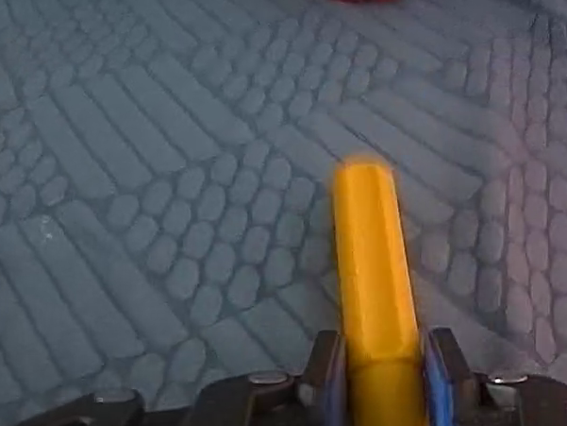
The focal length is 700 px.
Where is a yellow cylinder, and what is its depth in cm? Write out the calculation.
Position in the image: (385, 369)
Opposite edges: (343, 321), (414, 313)
Size in the image = √((414 − 343)² + (321 − 313)²) = 71 px
True size ≈ 1.5 cm
Distance = focal length × true size ÷ size in the image = 700 × 1.5 ÷ 71 = 14.8 cm
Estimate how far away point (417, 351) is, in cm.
14.1
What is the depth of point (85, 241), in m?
0.200
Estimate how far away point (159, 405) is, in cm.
16.7
